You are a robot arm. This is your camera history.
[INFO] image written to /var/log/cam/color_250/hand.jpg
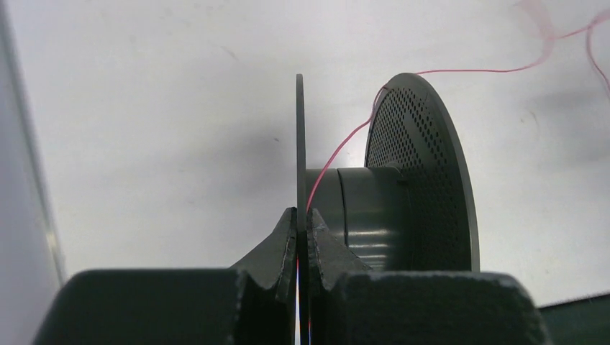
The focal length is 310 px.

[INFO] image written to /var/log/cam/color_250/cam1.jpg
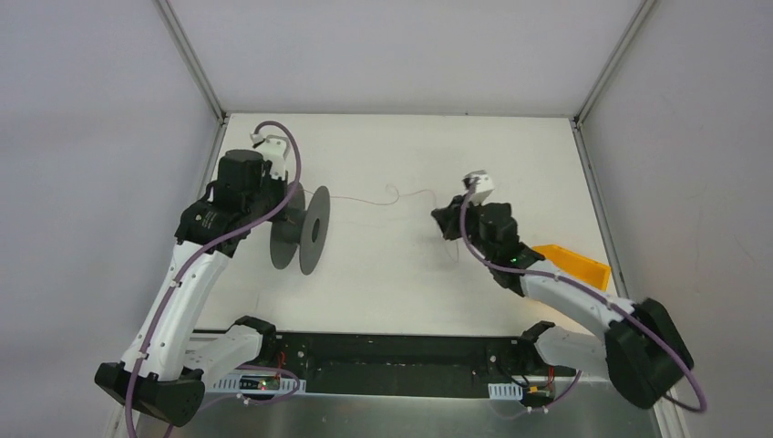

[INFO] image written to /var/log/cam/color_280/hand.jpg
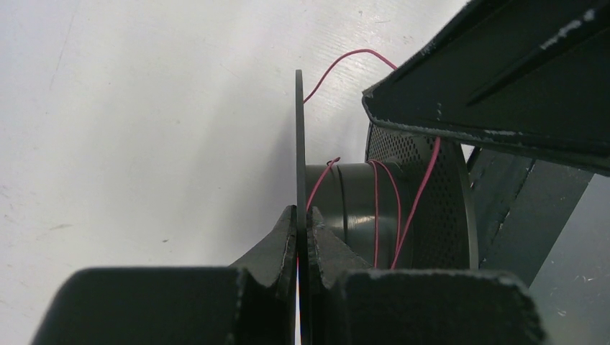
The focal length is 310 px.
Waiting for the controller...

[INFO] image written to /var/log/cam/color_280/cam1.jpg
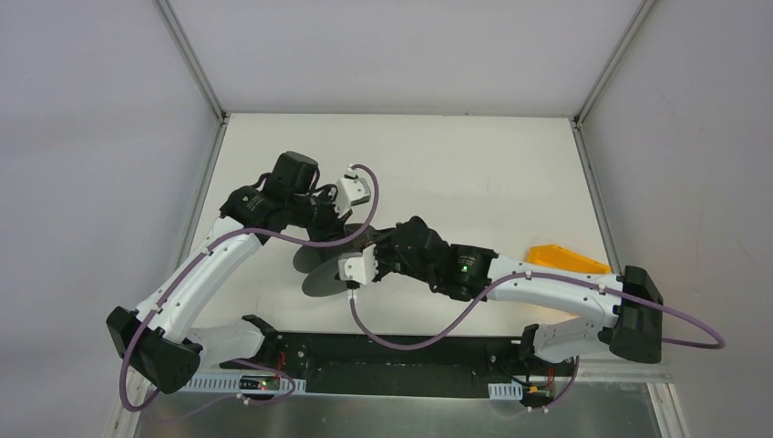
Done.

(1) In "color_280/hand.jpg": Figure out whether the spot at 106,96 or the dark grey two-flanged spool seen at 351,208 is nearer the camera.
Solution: dark grey two-flanged spool seen at 351,208
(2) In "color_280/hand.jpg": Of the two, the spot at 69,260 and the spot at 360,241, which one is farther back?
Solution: spot at 69,260
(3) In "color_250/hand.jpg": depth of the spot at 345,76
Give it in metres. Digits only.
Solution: 0.386
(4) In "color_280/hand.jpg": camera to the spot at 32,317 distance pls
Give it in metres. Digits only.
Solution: 0.362
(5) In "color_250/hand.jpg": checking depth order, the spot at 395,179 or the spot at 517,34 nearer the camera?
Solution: spot at 395,179
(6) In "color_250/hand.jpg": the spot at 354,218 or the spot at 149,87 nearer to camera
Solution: spot at 354,218
